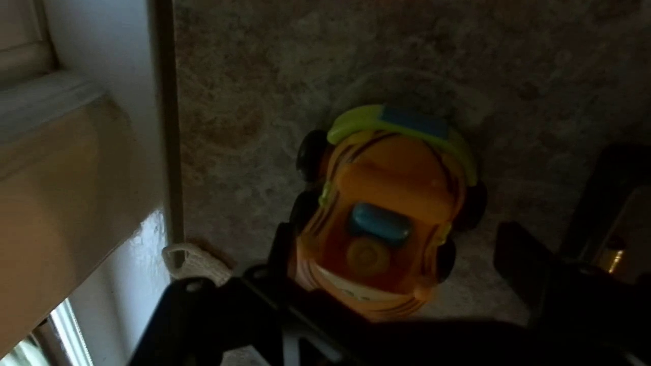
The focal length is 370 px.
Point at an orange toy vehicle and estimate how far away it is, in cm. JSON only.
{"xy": [389, 169], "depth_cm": 15.3}
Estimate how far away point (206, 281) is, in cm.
11.1
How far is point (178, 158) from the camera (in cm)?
26.3
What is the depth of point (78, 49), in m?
0.279
